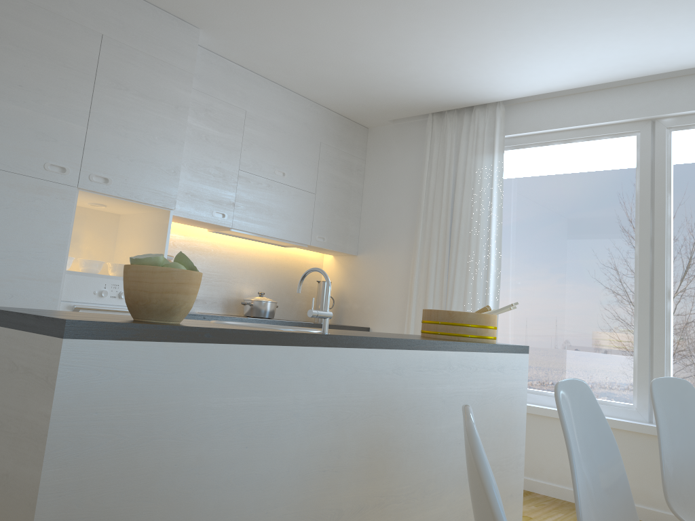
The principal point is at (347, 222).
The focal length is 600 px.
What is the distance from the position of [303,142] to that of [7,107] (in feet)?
7.43

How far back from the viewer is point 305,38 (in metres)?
3.75

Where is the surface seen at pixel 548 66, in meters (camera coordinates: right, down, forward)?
(1.28, -1.00, 3.83)

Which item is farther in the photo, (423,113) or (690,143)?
(423,113)

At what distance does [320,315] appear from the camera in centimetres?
193

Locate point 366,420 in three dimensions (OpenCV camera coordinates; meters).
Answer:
(0.06, 0.66, 2.01)

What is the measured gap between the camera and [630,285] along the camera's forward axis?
12.7 feet

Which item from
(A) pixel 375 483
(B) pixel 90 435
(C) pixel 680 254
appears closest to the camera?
(B) pixel 90 435

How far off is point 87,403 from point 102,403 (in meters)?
0.03

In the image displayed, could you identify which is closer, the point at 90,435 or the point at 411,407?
the point at 90,435

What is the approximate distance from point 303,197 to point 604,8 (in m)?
2.49

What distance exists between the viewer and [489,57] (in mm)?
3780

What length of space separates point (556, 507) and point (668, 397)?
1.85 meters

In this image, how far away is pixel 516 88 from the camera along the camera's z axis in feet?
13.9

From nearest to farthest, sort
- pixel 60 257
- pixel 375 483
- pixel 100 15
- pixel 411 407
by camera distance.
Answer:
pixel 375 483 < pixel 411 407 < pixel 60 257 < pixel 100 15

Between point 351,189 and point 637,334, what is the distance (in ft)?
8.13

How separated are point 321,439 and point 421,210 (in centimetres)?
311

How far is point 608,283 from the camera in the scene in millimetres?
3945

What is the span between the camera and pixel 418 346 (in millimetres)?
2273

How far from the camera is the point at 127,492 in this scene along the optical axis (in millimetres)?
1345

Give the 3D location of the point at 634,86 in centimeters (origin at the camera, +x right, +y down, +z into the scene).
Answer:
(190, -90, 397)

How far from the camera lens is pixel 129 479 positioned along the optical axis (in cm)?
135

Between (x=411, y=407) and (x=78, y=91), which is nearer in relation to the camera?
(x=411, y=407)
